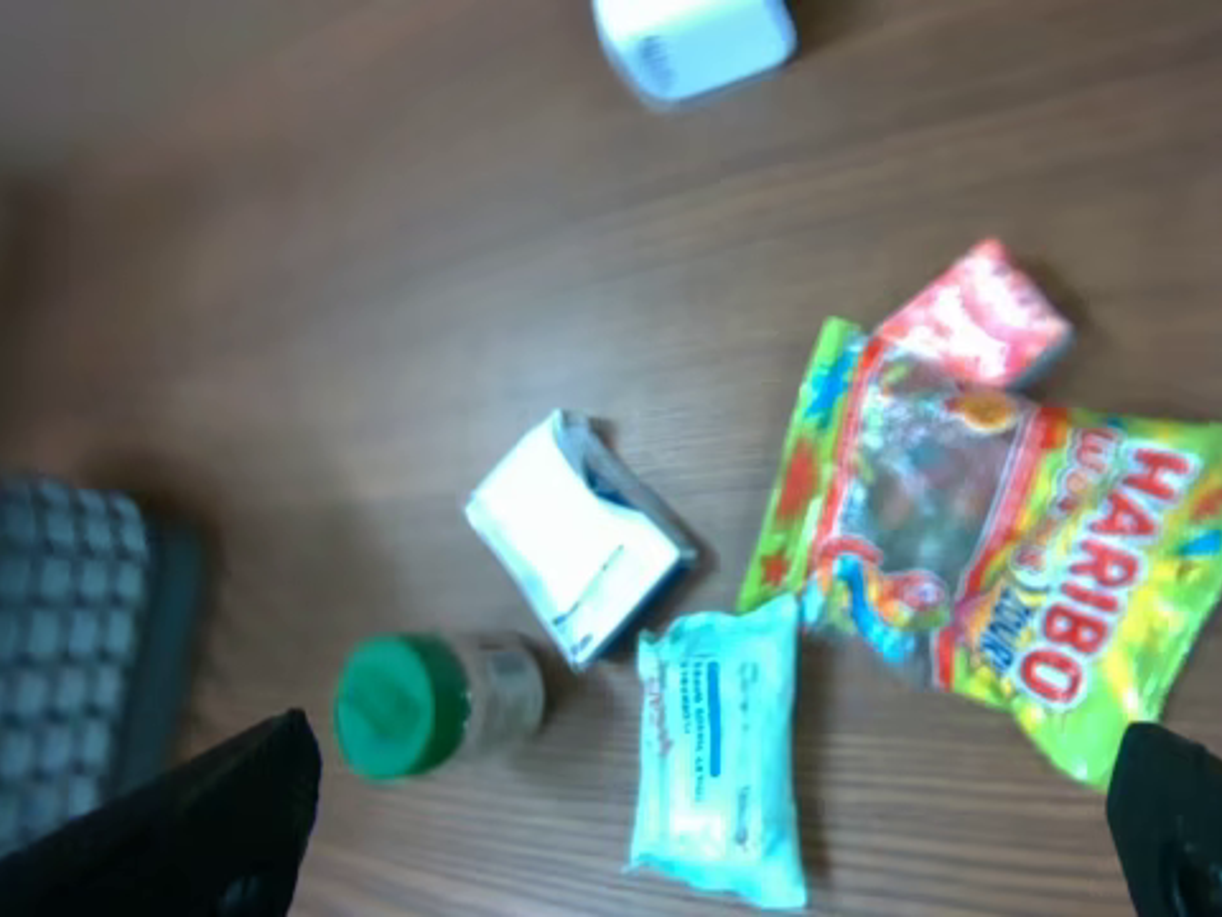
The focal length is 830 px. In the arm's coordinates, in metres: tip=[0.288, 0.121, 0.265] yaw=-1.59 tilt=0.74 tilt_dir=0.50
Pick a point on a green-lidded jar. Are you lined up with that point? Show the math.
Green-lidded jar: pixel (441, 696)
Going straight down, the gripper lands at: (985, 666)
Offset right in the image ≈ -0.227 m
Offset up in the image ≈ -0.017 m
Image right, in the arm's axes = (cos(yaw), sin(yaw)) = (cos(-1.59), sin(-1.59)) = (-0.019, -1.000)
Image up, in the arm's axes = (-sin(yaw), cos(yaw)) = (1.000, -0.019)
Move = offset right × image right + offset up × image up = -0.227 × (-0.019, -1.000) + (-0.017) × (1.000, -0.019) = (-0.013, 0.227) m
Goal = tip + move = (0.288, 0.121) + (-0.013, 0.227) = (0.275, 0.348) m
Distance to move = √((-0.013)² + 0.227²) = 0.227 m
Lined up (within 0.02 m)? 0.227 ≥ 0.02, so no
